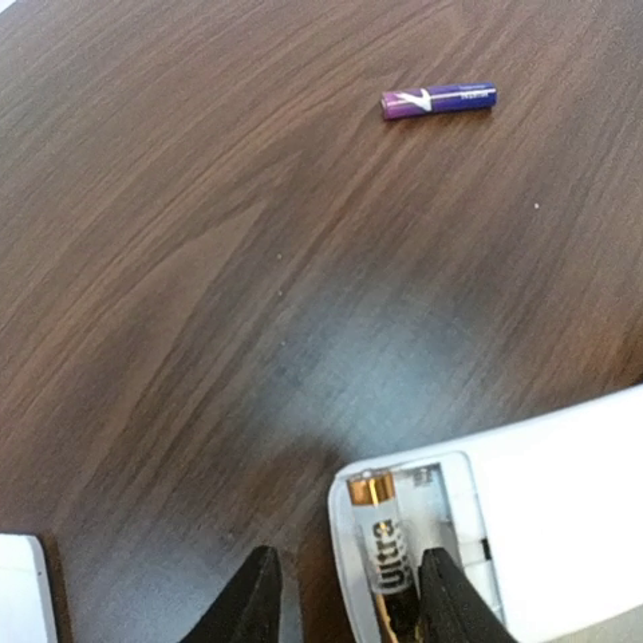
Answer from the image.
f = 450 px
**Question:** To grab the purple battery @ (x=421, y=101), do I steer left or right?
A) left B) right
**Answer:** B)

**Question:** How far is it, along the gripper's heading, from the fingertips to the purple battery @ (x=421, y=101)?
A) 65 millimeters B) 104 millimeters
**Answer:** B)

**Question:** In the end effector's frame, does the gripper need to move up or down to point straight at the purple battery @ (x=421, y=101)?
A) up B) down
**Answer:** A)

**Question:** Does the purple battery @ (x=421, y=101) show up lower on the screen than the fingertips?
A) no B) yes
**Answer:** A)

